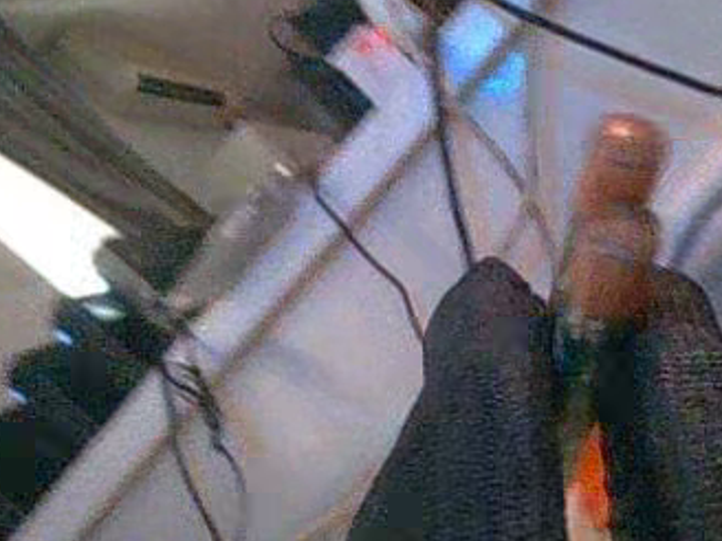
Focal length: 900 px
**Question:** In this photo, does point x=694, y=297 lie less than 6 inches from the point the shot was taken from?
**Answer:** yes

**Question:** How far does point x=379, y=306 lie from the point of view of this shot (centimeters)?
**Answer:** approx. 63.5 centimeters

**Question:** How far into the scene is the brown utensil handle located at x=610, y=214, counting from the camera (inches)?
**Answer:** approx. 3.1 inches

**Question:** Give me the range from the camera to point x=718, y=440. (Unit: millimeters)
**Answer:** approx. 65 millimeters

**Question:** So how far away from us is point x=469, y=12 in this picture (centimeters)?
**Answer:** approx. 58.0 centimeters

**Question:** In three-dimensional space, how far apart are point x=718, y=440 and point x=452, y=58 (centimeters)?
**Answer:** approx. 54.8 centimeters

